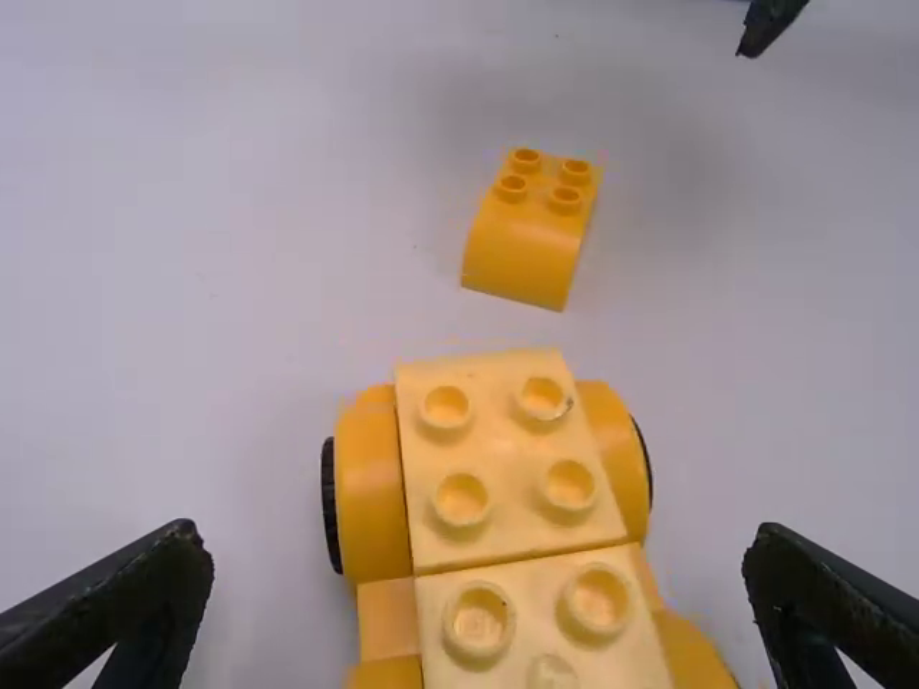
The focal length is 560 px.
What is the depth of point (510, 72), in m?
0.27
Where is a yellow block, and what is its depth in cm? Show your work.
Location: (534, 214)
Edges: (480, 211), (582, 241)
Size in the image = √((582 - 480)² + (241 - 211)²) = 106 px
Physical size ≈ 3.1 cm
Distance from the camera = focal length · physical size / size in the image = 560 · 3.1 / 106 = 16.4 cm
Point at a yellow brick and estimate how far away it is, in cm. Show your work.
Location: (563, 620)
Edges: (421, 636), (651, 617)
Size in the image = √((651 - 421)² + (636 - 617)²) = 231 px
Physical size ≈ 3.1 cm
Distance from the camera = focal length · physical size / size in the image = 560 · 3.1 / 231 = 7.5 cm
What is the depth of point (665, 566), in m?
0.12
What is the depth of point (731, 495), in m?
0.13
